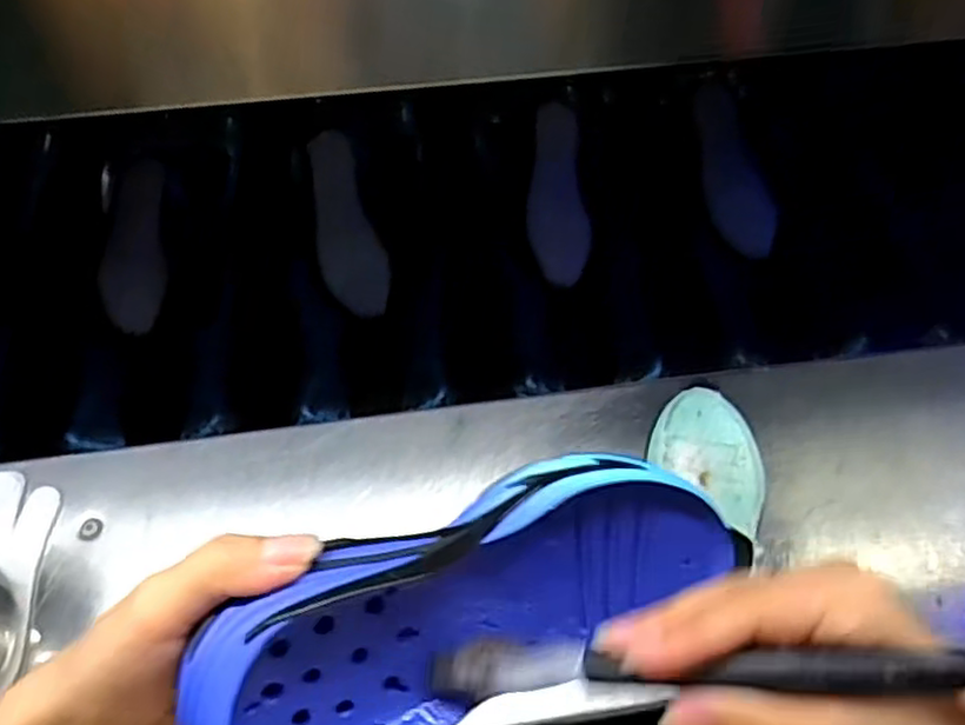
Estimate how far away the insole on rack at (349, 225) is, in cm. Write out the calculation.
Endpoints: (322, 131), (369, 318)
Real size ≈ 18.1 cm
Size in the image = √((369 - 322)² + (318 - 131)²) = 193 px
Focal length ≈ 780 px
Depth = focal length × real size / size in the image = 780 × 18.1 / 193 = 73.2 cm
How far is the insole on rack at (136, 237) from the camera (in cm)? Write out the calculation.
Endpoints: (132, 164), (131, 335)
Real size ≈ 15.5 cm
Size in the image = √((132 - 131)² + (335 - 164)²) = 171 px
Depth = focal length × real size / size in the image = 780 × 15.5 / 171 = 70.7 cm
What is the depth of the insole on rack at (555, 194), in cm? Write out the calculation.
Endpoints: (559, 102), (558, 286)
Real size ≈ 17.9 cm
Size in the image = √((559 - 558)² + (286 - 102)²) = 184 px
Depth = focal length × real size / size in the image = 780 × 17.9 / 184 = 75.9 cm
